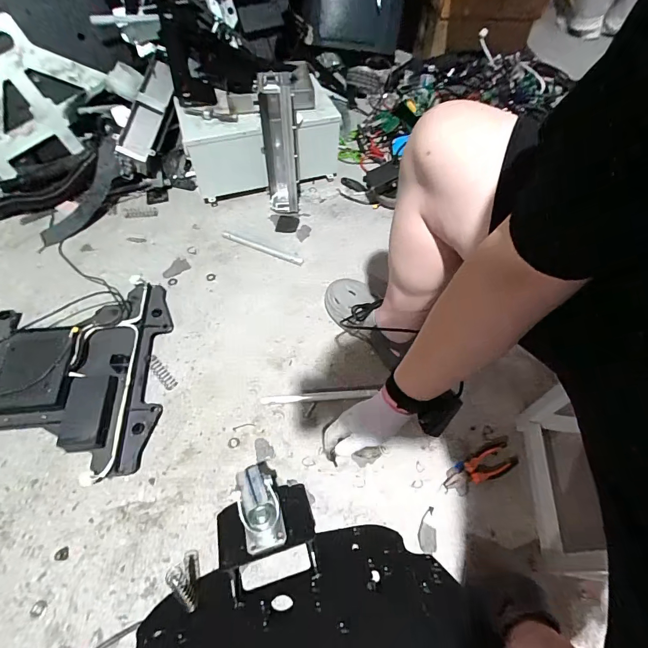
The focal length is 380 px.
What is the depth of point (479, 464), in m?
0.752
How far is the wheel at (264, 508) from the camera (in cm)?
64.0
